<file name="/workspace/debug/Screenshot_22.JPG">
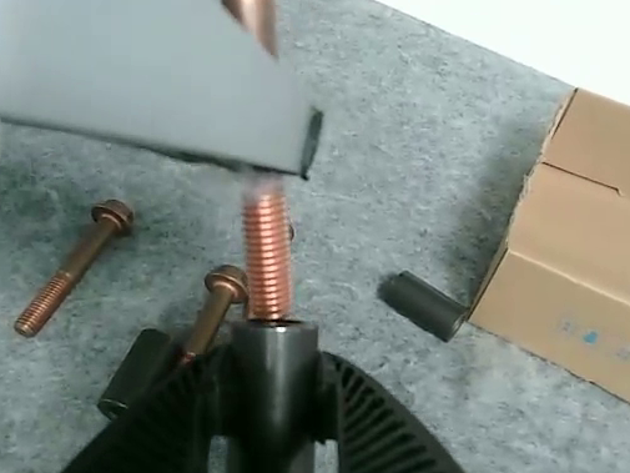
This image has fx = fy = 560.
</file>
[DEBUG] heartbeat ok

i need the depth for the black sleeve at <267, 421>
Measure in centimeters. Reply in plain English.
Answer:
The estimated depth of the black sleeve at <267, 421> from the camera is 11.4 centimeters.
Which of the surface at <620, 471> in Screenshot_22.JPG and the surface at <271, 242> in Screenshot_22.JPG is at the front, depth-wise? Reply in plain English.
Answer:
When the surface at <620, 471> in Screenshot_22.JPG and the surface at <271, 242> in Screenshot_22.JPG are compared by distance to the camera, the closer is the surface at <271, 242> in Screenshot_22.JPG.
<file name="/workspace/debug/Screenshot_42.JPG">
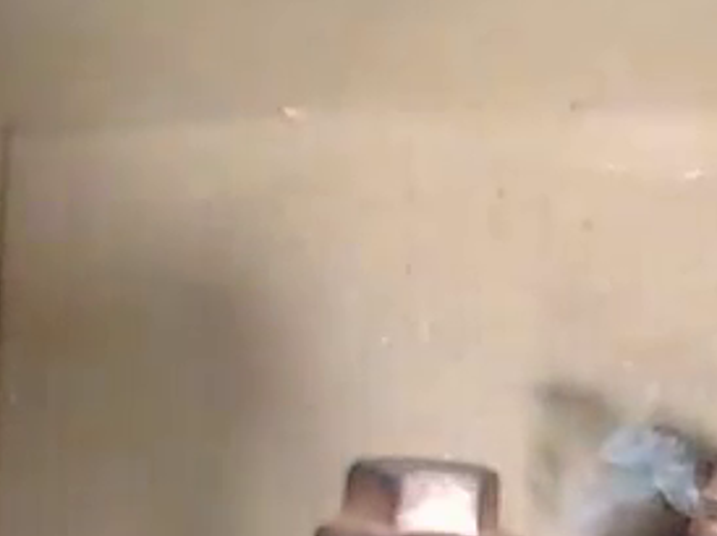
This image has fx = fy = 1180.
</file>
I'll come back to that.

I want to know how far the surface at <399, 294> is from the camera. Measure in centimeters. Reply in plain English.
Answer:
From the lens, the surface at <399, 294> is about 21.2 centimeters away.
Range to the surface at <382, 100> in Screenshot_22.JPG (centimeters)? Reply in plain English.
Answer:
In camera coordinates, the surface at <382, 100> in Screenshot_22.JPG has a depth of 38.5 centimeters.
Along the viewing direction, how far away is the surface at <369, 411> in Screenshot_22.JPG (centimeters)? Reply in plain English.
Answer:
Judging by eye, the surface at <369, 411> in Screenshot_22.JPG is 10.3 centimeters from the camera.
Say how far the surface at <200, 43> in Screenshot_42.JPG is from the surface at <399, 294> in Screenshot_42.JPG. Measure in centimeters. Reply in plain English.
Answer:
The surface at <200, 43> in Screenshot_42.JPG and the surface at <399, 294> in Screenshot_42.JPG are 5.3 centimeters apart.
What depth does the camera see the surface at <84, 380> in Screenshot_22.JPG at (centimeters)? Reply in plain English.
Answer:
The photo places the surface at <84, 380> in Screenshot_22.JPG at a depth of 21.7 centimeters.
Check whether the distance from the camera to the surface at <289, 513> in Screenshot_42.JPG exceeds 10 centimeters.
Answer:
Yes.
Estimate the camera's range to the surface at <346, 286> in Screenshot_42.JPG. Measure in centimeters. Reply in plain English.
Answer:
The surface at <346, 286> in Screenshot_42.JPG sits 21.4 centimeters from the camera.
